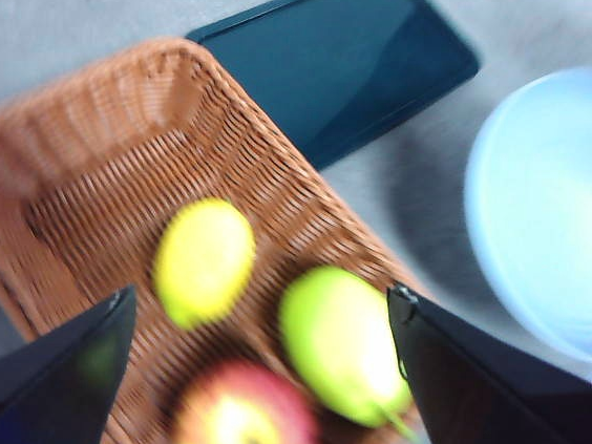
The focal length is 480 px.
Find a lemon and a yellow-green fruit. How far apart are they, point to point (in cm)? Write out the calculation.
Lemon: at (205, 260), depth ≈ 28.5 cm
Yellow-green fruit: at (345, 345), depth ≈ 26.2 cm
Offset in the image plane ≈ 9.1 cm
Depth offset = 28.5 - 26.2 = 2.3 cm
Total distance = sqrt(offset in the image plane^2 + depth offset^2) = sqrt(9.1^2 + 2.3^2) = 9.4 cm
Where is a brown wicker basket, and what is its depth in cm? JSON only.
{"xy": [79, 141], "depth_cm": 33.9}
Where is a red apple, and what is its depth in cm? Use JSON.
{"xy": [240, 418], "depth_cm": 24.0}
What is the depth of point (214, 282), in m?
0.284
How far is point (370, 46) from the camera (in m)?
0.458
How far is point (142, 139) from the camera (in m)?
0.364
